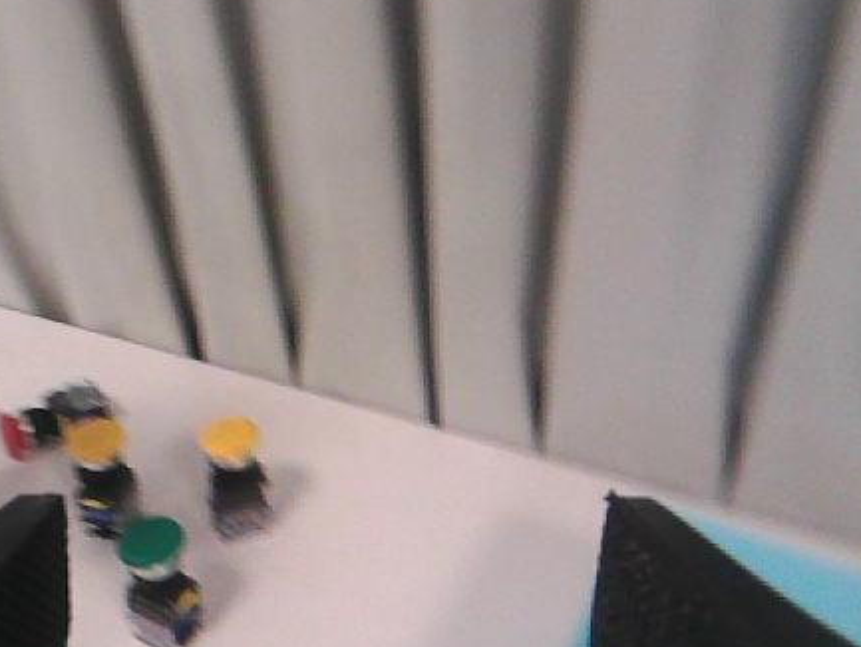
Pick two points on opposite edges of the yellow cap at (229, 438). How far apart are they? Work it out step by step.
Real span ≈ 3.8 cm
Edge pixels: (199, 438), (257, 438)
Apparent span = 257 - 199 = 58 px
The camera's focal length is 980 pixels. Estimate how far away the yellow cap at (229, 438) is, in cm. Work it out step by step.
Depth = focal length × real span / apparent span = 980 × 3.8 / 58 = 64.2 cm
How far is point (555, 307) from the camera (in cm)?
63.6
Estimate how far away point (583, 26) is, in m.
0.531
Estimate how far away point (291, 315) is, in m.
0.788
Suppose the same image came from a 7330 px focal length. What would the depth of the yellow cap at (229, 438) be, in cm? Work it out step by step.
Depth = focal length × real span / apparent span = 7330 × 3.8 / 58 = 480.2 cm
